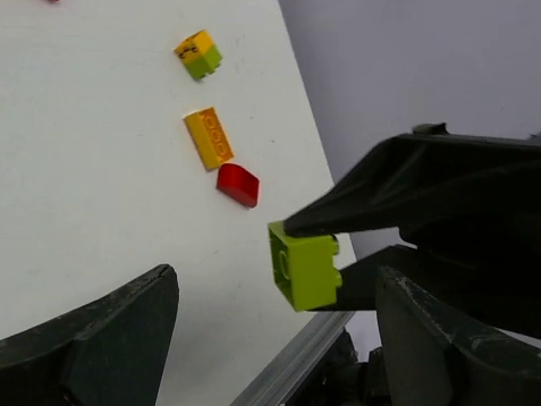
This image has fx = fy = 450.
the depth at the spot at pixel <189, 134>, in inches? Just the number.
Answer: 20.1
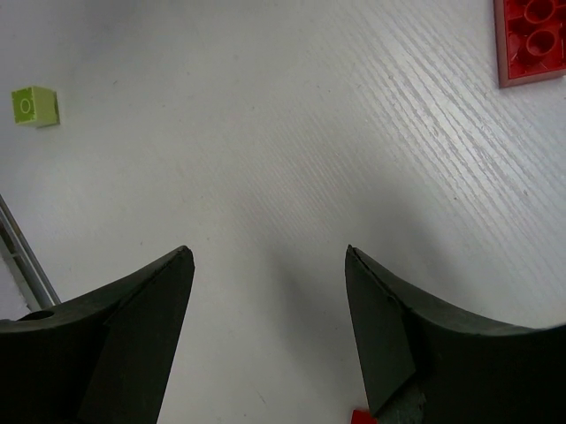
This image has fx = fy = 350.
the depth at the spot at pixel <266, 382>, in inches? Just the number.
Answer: 11.1
